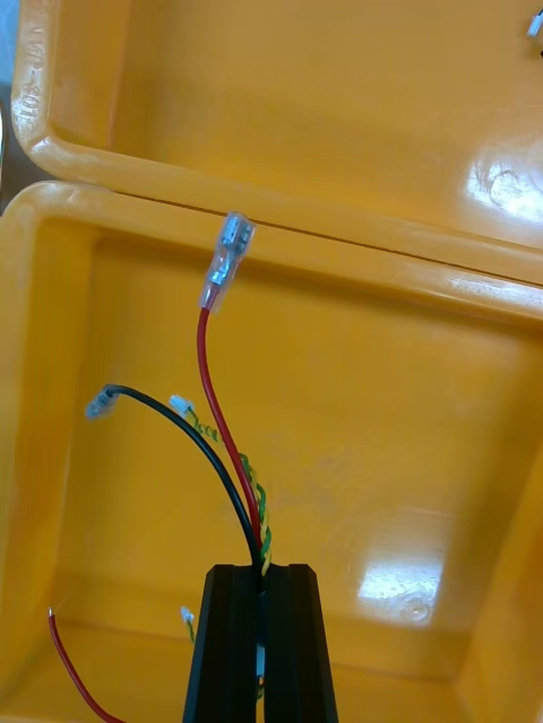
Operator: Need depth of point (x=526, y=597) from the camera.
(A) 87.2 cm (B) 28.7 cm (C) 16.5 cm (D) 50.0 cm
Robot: (B) 28.7 cm
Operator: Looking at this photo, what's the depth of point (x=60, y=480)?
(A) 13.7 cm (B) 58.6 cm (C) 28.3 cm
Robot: (C) 28.3 cm
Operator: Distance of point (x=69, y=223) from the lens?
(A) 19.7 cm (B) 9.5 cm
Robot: (A) 19.7 cm
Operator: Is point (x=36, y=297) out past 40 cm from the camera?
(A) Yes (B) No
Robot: (B) No
